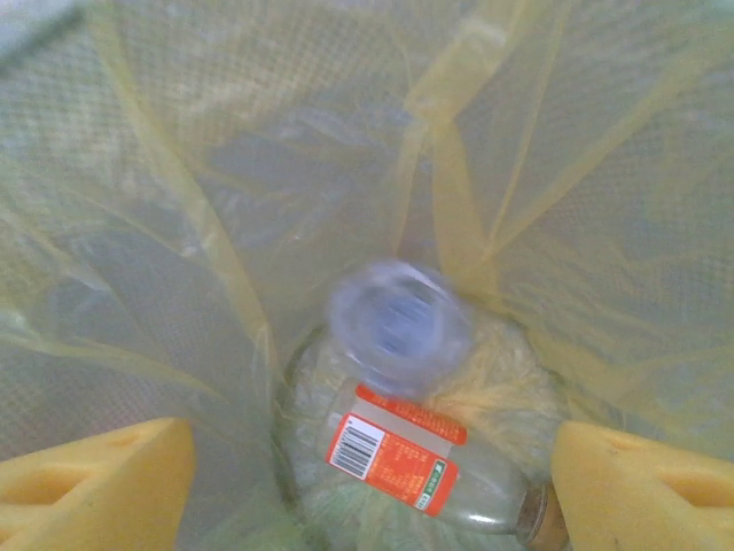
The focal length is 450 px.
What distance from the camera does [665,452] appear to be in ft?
0.246

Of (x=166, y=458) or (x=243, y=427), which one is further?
(x=243, y=427)

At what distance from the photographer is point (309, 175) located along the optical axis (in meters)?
0.184

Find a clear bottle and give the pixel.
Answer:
(396, 323)

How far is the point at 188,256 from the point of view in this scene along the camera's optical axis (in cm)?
18.9

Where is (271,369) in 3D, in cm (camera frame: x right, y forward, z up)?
(-6.6, 29.6, -6.4)

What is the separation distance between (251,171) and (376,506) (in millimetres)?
249

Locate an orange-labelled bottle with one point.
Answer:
(401,460)

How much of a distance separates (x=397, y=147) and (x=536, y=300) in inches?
5.08

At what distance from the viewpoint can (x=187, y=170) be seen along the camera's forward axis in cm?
15.9

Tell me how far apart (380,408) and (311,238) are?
0.392ft

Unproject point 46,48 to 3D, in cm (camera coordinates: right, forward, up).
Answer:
(-8.1, 11.1, 5.6)

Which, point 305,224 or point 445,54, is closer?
point 445,54

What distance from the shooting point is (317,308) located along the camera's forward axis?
11.93 inches

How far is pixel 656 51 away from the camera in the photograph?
0.287 ft

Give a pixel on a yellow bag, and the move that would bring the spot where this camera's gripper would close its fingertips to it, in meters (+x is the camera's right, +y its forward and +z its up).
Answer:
(208, 230), offset (-0.069, 0.094, 0.053)

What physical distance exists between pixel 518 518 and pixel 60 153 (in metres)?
0.263

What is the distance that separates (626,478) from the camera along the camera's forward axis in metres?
0.069

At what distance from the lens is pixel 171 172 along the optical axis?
15.6 centimetres

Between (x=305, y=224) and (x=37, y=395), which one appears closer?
(x=37, y=395)
